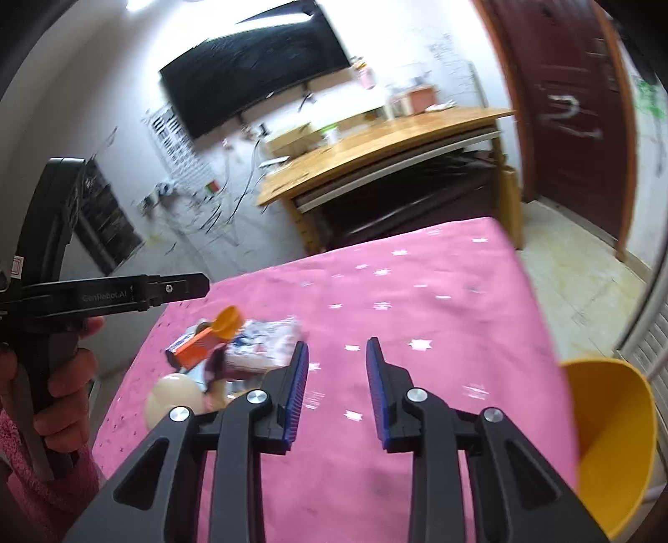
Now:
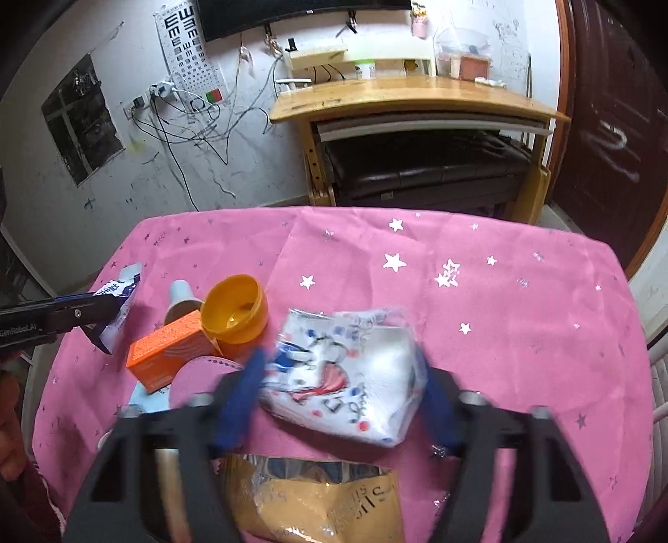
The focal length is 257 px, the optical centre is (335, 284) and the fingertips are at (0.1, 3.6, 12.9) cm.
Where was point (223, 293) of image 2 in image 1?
[223, 316]
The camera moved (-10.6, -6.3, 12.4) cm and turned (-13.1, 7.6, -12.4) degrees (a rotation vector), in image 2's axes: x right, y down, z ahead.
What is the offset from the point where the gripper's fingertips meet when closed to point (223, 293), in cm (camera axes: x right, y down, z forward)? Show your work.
Match in image 1: (223, 316)
Lens distortion: small
Corrected for the turn = (223, 316) rotated by (13.1, -7.6, 12.4) degrees = (180, 227)
Shift in y = 227 - 293 = -66 px
Pixels from centre = 227 - 284 = -57 px
Depth = (focal length * move down - pixels from centre * move ahead) / shift = (257 * (-6.3) - (-57) * 12.4) / (-66) = (-1619.1 - (-706.8)) / (-66) = -912.3 / (-66) = 13.8 cm
Right of the camera ≈ -6.5 cm
Down from the camera ≈ 0.5 cm
Offset = (right, down, depth) - fingertips = (-6.5, 0.5, 13.8) - (0.1, 3.6, 12.9) = (-6.6, -3.1, 0.9) cm
Between the fingers? no
